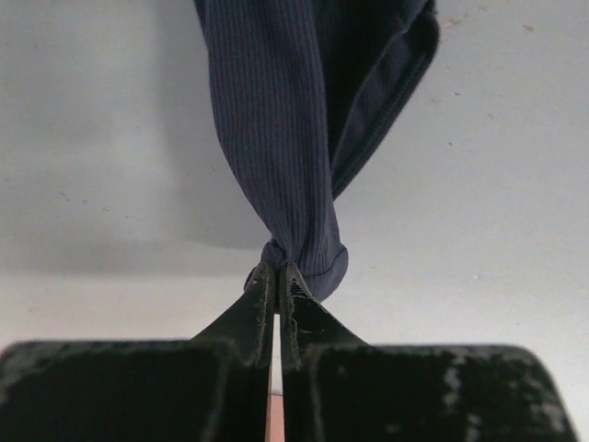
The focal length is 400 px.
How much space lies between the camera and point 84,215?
255mm

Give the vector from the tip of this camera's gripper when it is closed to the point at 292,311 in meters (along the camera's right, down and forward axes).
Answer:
(0.005, 0.003, -0.054)

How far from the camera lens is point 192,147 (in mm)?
217

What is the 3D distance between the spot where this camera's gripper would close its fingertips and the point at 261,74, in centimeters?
7.7

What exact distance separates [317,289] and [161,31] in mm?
147

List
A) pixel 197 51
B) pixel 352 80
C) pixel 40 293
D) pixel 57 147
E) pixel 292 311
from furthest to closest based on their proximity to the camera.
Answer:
1. pixel 40 293
2. pixel 57 147
3. pixel 197 51
4. pixel 352 80
5. pixel 292 311

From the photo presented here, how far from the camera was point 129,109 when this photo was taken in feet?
0.710

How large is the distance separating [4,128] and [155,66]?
0.388 feet

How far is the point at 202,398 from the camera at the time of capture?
3.2 centimetres

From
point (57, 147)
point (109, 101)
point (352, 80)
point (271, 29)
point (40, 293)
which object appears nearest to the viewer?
point (271, 29)

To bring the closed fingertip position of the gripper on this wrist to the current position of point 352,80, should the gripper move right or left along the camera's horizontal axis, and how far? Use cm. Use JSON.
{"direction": "right", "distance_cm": 3.0}

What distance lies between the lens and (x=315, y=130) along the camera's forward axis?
0.157 meters

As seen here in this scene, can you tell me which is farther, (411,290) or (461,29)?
(411,290)

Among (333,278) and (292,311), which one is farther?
(333,278)

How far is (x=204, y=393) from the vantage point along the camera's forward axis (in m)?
0.032

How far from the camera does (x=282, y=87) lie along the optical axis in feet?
0.510

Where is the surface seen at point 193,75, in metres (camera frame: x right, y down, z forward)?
(-0.052, -0.074, 0.200)

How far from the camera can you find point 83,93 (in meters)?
0.219

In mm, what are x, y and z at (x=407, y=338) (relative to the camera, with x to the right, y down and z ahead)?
(67, 70, 236)

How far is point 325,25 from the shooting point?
167 mm

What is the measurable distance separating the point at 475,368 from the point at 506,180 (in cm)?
17.8

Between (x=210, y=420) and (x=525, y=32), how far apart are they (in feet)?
0.619

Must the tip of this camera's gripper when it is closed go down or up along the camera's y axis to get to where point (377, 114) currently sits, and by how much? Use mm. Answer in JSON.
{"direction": "up", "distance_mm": 68}

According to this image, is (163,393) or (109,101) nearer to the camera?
(163,393)

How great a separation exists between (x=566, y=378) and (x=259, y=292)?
20.9cm

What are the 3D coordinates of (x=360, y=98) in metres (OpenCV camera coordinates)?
(0.029, -0.054, 0.178)

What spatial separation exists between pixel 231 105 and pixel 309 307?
95 mm
